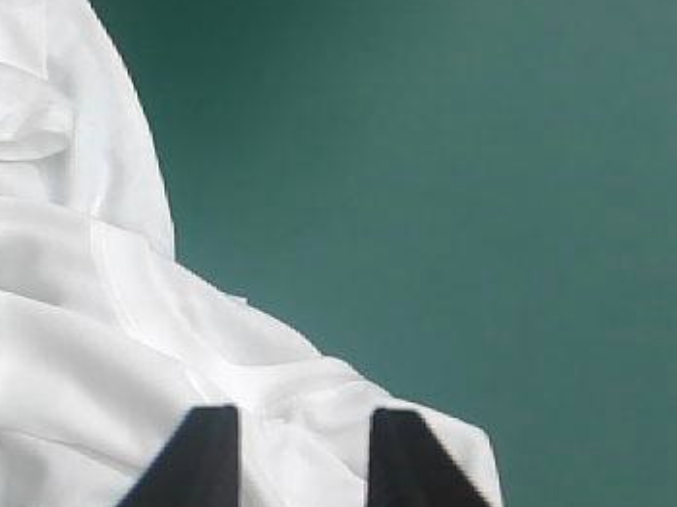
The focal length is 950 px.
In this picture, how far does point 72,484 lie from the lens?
37.0 centimetres

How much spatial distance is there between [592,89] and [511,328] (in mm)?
167

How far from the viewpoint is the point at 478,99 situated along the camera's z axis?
527 mm

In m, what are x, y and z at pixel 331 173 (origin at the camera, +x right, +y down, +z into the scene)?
(-0.003, -0.041, 0.480)

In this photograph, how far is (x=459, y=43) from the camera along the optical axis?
0.54 metres

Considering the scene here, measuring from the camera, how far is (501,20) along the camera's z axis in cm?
55.9

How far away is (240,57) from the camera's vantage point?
0.50m

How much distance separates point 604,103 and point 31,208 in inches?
12.70

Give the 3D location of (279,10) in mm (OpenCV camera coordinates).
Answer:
(-32, -133, 520)

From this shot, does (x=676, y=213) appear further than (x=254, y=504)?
Yes

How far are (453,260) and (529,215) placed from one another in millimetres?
54

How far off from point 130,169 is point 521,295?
200mm

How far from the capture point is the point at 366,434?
16.25 inches

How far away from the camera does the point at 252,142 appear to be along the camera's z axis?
47.6 cm

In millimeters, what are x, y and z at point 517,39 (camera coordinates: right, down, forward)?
(103, -124, 556)

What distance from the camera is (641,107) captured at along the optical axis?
556 mm

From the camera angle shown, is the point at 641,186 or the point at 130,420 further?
the point at 641,186

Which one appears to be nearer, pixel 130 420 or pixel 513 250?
pixel 130 420

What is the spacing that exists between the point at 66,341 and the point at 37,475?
0.05 metres

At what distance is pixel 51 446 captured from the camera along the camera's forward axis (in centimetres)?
37.5

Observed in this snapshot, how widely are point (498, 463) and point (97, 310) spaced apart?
0.619 feet
